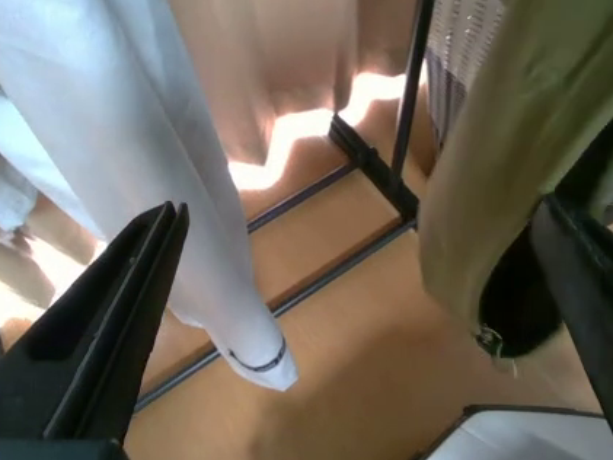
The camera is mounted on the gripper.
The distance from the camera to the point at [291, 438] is 716mm.
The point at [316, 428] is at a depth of 724mm.
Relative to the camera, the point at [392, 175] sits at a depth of 912mm.
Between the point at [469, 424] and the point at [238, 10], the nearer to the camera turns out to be the point at [469, 424].
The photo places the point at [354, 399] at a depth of 740mm.
